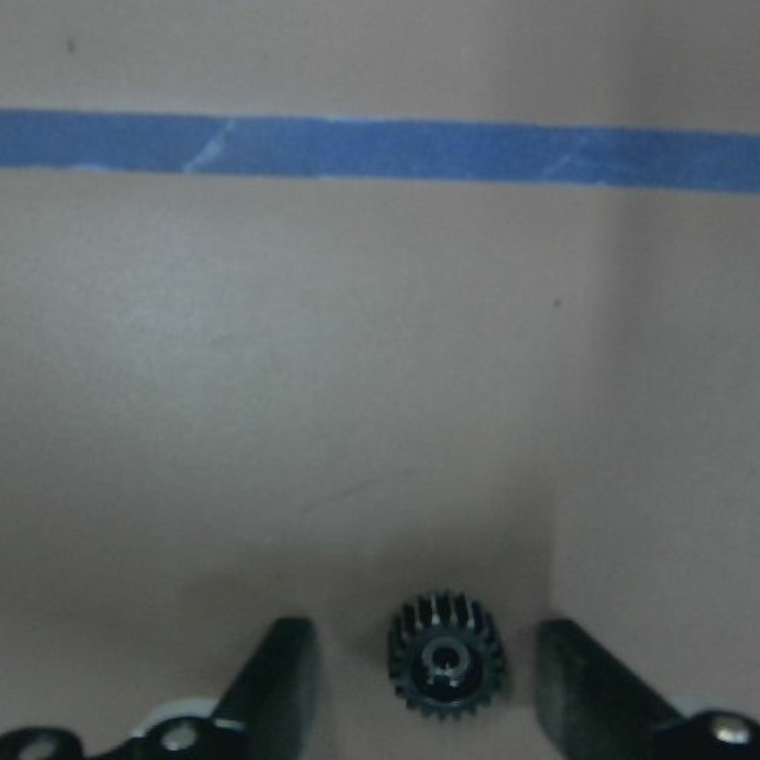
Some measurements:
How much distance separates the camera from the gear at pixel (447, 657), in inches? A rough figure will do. 5in.
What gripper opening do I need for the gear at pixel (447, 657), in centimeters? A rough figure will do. It's about 2cm across.
